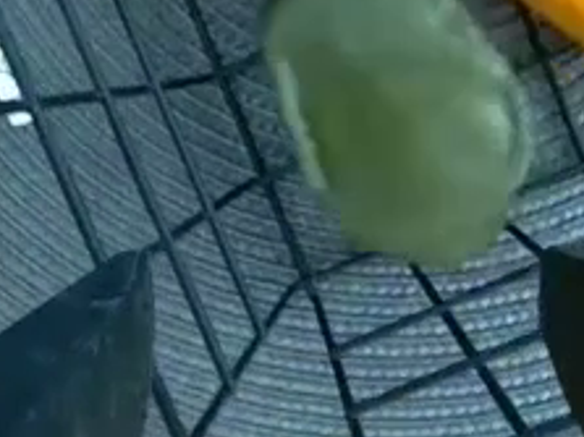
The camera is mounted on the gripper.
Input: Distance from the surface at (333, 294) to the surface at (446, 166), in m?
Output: roughly 0.060 m
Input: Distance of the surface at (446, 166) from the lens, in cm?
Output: 17.6 cm from the camera.
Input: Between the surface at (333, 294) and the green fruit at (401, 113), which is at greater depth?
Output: The surface at (333, 294), by depth.
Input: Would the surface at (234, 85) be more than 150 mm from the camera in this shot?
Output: yes
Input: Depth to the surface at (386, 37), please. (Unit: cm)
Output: Close to 17.1 cm.
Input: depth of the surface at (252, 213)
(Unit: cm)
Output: The depth is 22.0 cm.
